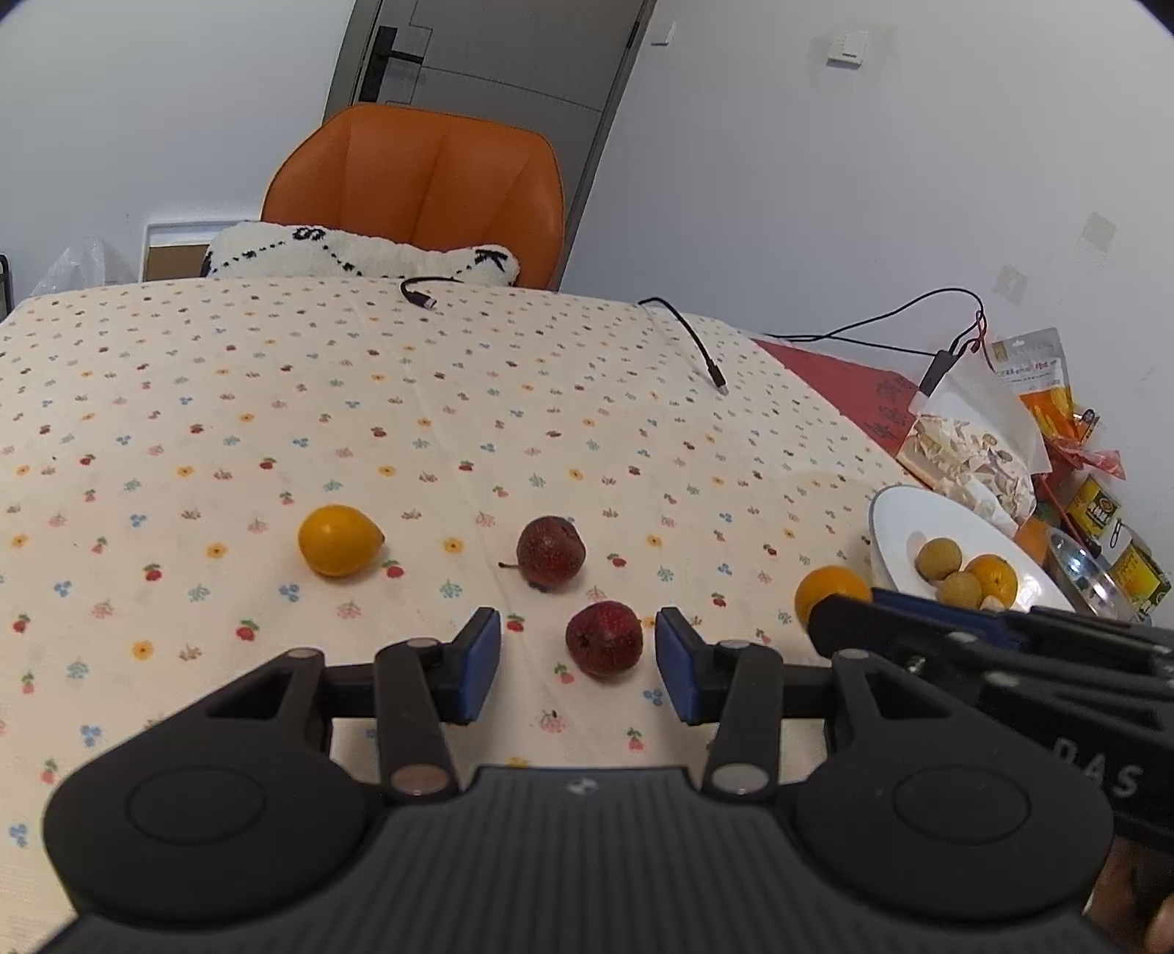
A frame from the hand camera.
The picture puts the dark red fruit at (552,551) at a depth of 19 centimeters.
Seen from the camera, the brownish round fruit at (939,558) lies at a depth of 26 centimeters.
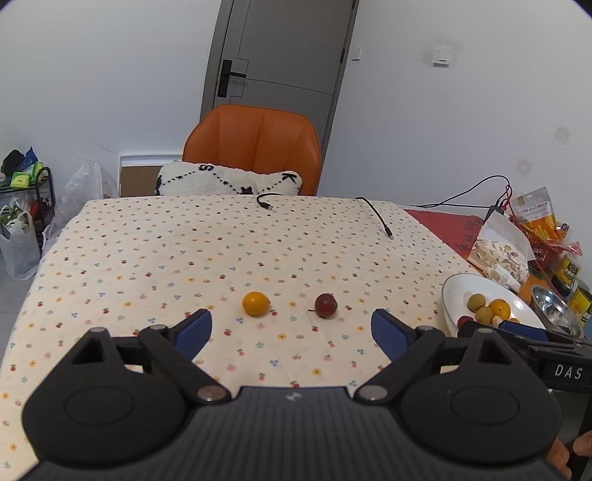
The picture puts the white cushion at (177,177) at a depth of 79 centimeters.
Seen from the camera, the red fruit at (325,304) lies at a depth of 28 centimeters.
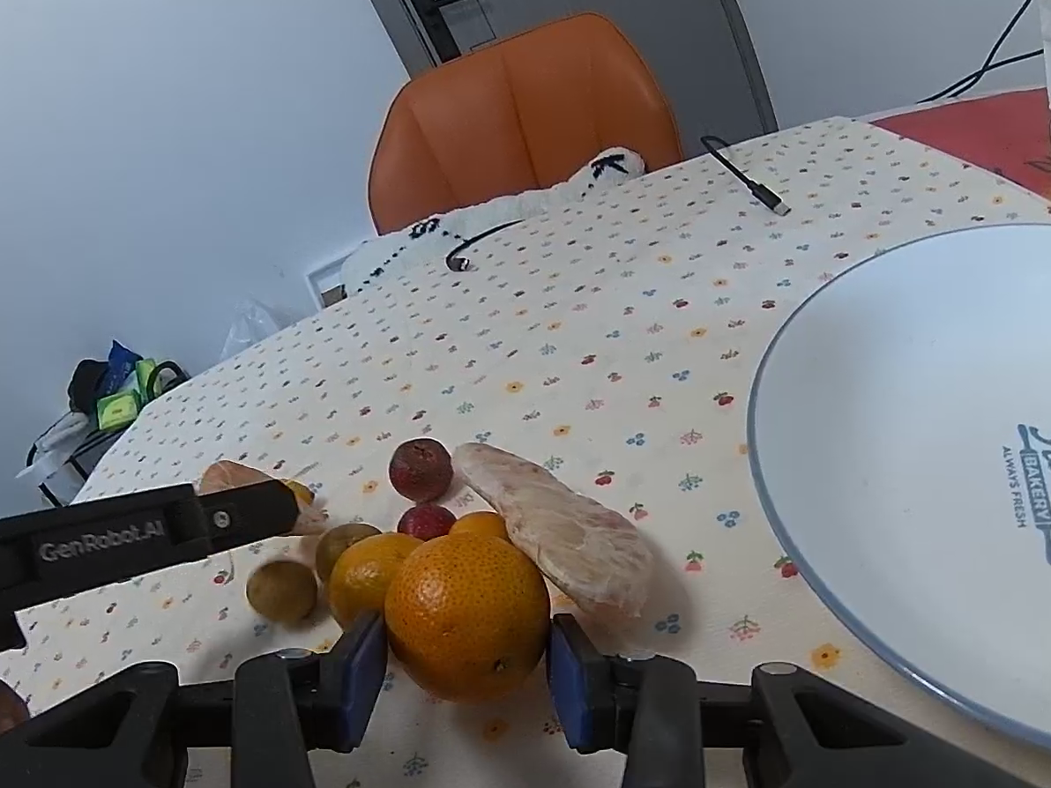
The picture puts the white plate at (953,413) at a depth of 17 centimeters.
Seen from the camera, the orange at (468,604) lies at a depth of 12 centimeters.
